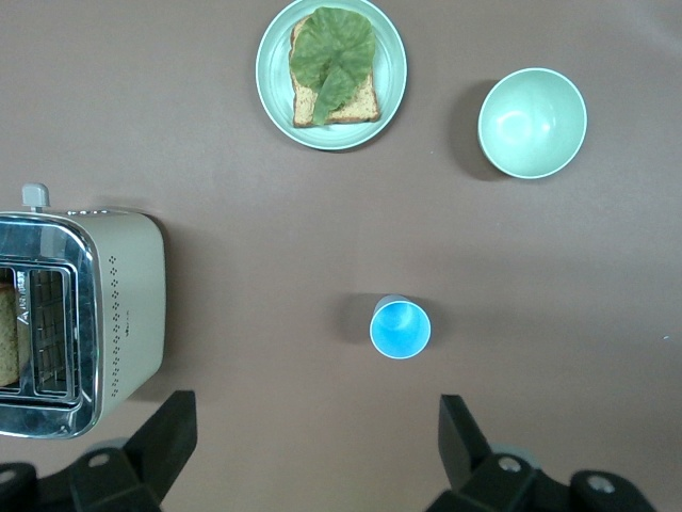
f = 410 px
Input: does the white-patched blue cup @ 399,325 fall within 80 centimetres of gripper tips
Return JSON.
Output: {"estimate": true}
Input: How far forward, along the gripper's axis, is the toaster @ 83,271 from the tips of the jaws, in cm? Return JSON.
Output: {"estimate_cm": 27.2}
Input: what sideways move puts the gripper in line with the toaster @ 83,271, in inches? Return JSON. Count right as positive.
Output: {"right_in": -10.5}
